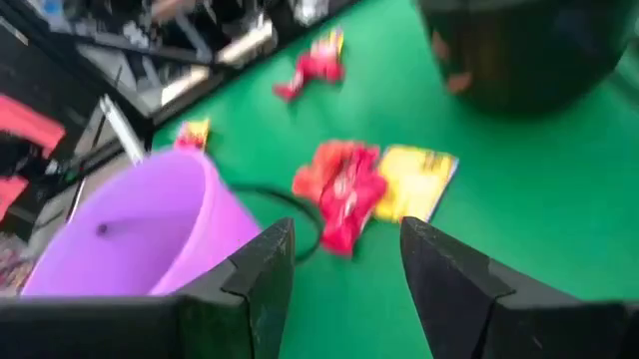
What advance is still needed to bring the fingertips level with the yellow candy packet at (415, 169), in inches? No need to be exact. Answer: 8 inches
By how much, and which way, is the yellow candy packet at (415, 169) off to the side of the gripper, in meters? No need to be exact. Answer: right: 0.08 meters
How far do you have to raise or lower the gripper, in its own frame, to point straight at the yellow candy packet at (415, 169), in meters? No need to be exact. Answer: down: 0.05 meters
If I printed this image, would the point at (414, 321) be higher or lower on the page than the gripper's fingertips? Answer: lower
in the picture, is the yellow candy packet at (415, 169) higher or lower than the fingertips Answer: higher
